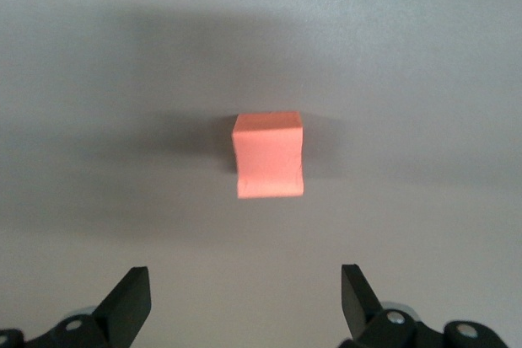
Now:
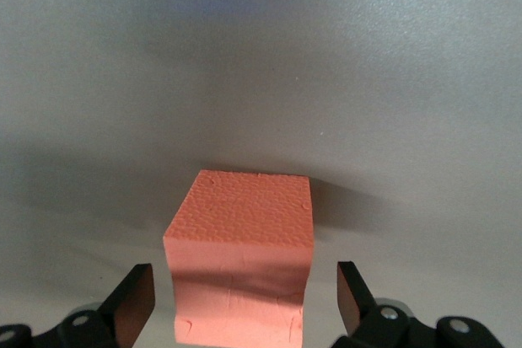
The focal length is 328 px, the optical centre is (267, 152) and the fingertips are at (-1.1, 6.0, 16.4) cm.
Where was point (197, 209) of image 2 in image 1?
[244, 125]
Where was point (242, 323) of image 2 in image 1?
[271, 179]
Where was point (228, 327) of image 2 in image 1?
[264, 183]
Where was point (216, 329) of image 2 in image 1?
[258, 185]
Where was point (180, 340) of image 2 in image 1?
[240, 196]
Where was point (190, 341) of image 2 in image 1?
[245, 195]
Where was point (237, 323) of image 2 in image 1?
[268, 179]
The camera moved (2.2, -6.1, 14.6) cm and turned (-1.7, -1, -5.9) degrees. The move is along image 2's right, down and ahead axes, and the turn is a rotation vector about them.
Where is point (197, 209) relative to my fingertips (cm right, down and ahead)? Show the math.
Match in image 1: (244, 125)
Lens distortion: small
Corrected for the turn = (244, 125) rotated by (1.7, 1, 5.9) degrees = (253, 113)
Shift in y = 113 - 209 = -96 px
Pixels from centre = 113 - 152 = -39 px
Depth = (focal length * move down - pixels from centre * move ahead) / shift = (328 * (-6.1) - (-39) * 14.6) / (-96) = (-2000.8 - (-569.4)) / (-96) = -1431.4 / (-96) = 14.9 cm
Right of the camera = (x - centre x) * depth / focal length = (197 - 267) * 14.9 / 328 = -3.2 cm
Down from the camera = (y - centre y) * depth / focal length = (209 - 152) * 14.9 / 328 = 2.6 cm
From the fingertips = (right, down, depth) - fingertips = (-3.2, 2.6, 14.9) - (-1.1, 6.0, 16.4) = (-2.1, -3.4, -1.5) cm
Between the fingers? no
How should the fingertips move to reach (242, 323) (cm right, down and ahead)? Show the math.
Match in image 1: (271, 179)
Lens distortion: small
Corrected for the turn = (271, 179) rotated by (1.7, 1, 5.9) degrees = (274, 170)
Shift in y = 170 - 323 = -153 px
Pixels from centre = 170 - 152 = 18 px
Depth = (focal length * move down - pixels from centre * move ahead) / shift = (328 * (-6.1) - 18 * 14.6) / (-153) = (-2000.8 - 262.8) / (-153) = -2263.6 / (-153) = 14.8 cm
Right of the camera = (x - centre x) * depth / focal length = (242 - 267) * 14.8 / 328 = -1.1 cm
Down from the camera = (y - centre y) * depth / focal length = (323 - 152) * 14.8 / 328 = 7.7 cm
From the fingertips = (right, down, depth) - fingertips = (-1.1, 7.7, 14.8) - (-1.1, 6.0, 16.4) = (0.0, 1.7, -1.6) cm
Between the fingers? maybe
